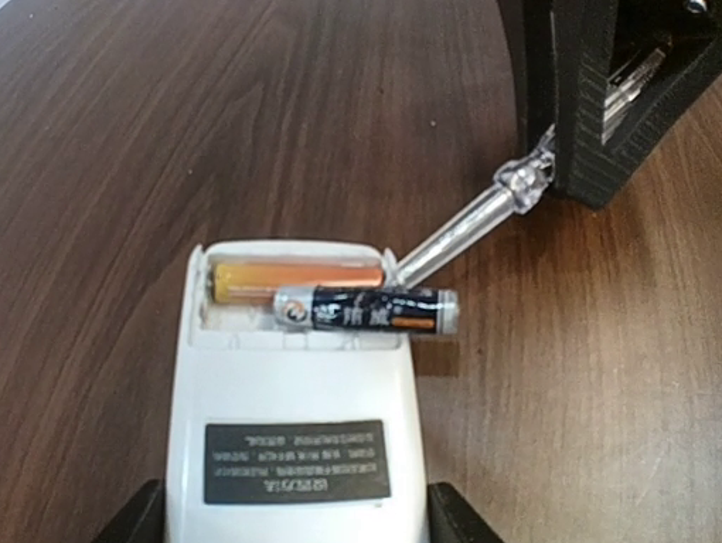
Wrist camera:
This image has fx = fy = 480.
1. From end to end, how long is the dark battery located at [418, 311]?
4.2cm
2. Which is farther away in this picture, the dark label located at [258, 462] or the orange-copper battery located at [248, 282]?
The orange-copper battery
